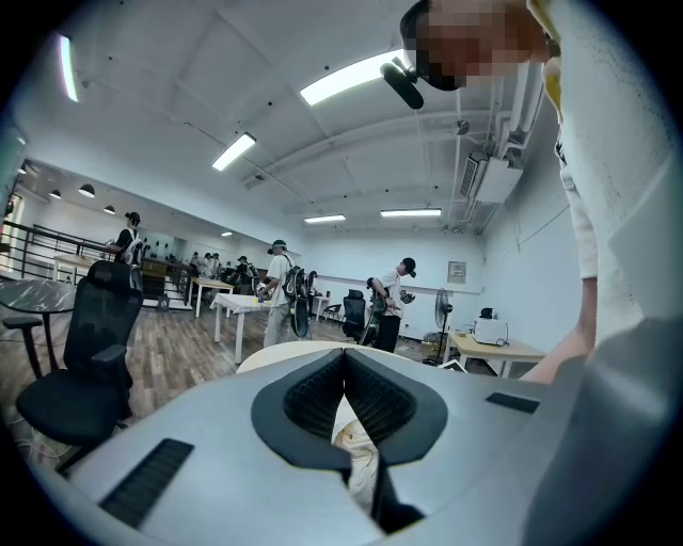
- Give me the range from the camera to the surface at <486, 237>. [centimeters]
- About 370.5 cm
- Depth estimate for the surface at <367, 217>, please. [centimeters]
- About 545.5 cm
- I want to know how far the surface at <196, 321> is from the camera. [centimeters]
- About 289.0 cm
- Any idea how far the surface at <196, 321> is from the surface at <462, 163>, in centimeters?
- About 664.4 cm
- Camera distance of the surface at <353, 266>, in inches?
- About 240.0 in
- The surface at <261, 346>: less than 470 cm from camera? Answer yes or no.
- Yes
